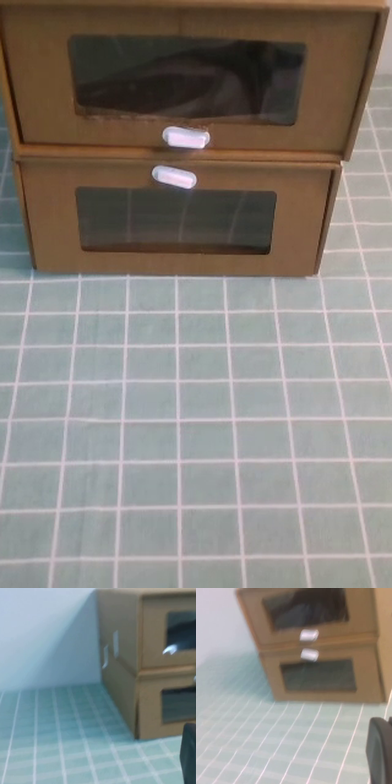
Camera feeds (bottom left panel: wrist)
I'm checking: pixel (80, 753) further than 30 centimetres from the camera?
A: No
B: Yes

B

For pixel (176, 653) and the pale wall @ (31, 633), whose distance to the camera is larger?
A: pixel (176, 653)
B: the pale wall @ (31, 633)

B

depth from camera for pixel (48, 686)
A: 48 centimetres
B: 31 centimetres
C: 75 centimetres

C

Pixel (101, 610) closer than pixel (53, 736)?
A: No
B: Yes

A

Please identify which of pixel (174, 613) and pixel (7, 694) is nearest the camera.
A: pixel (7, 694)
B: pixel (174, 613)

B

